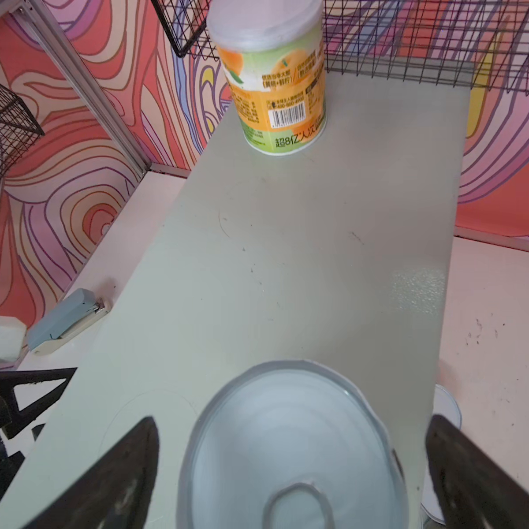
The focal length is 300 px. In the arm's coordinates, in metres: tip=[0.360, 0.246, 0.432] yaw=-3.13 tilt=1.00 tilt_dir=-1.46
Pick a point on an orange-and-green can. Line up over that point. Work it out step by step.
Orange-and-green can: at (276, 82)
Spot straight below the gripper: (305, 438)
Error right in the image ~ -0.005 m
Error up in the image ~ 0.193 m
Image right, in the arm's axes = (cos(yaw), sin(yaw)) = (cos(-3.13), sin(-3.13)) = (-1.000, -0.012)
Image up, in the arm's axes = (-sin(yaw), cos(yaw)) = (0.012, -1.000)
Move = error right * image right + error up * image up = -0.005 * (-1.000, -0.012) + 0.193 * (0.012, -1.000) = (0.007, -0.193) m
Target = tip + move = (0.360, 0.246) + (0.007, -0.193) = (0.367, 0.053) m
Length of the move = sqrt(0.007**2 + (-0.193)**2) = 0.193 m
Lined up before moving (within 0.02 m)? 0.193 >= 0.02, so no
